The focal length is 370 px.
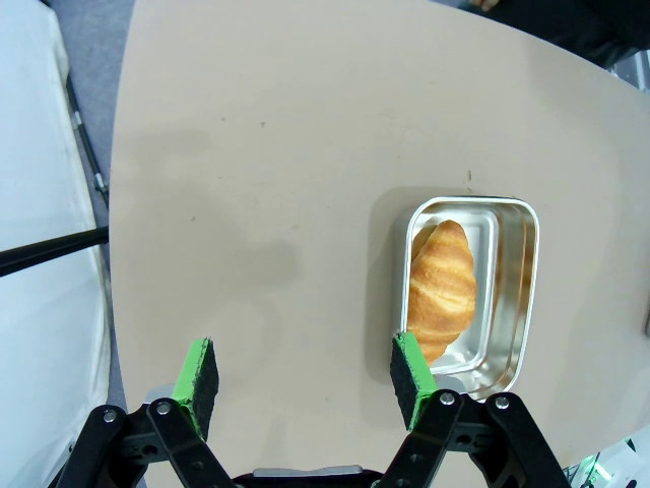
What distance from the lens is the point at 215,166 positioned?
0.283 meters

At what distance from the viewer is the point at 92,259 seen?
1.026 metres

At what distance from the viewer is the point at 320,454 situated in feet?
1.119

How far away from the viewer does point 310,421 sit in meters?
0.332

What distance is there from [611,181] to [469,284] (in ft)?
0.880

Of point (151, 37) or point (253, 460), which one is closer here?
point (151, 37)

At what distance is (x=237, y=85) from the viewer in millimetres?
275

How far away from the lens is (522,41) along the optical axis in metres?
0.306

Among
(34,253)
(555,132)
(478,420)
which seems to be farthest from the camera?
(34,253)

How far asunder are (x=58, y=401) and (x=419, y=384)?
4.355ft

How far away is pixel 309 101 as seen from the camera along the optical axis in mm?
286

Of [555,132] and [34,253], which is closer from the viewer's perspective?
[555,132]

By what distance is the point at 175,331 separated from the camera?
298mm

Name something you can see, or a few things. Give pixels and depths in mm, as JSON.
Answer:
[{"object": "container", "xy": [518, 255], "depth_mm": 296}]

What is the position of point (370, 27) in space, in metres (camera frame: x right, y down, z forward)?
(0.040, -0.195, 0.283)

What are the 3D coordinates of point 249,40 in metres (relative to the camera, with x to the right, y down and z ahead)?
(-0.063, -0.174, 0.269)

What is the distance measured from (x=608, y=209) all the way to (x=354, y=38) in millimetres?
358

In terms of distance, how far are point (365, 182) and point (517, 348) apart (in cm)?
20.7
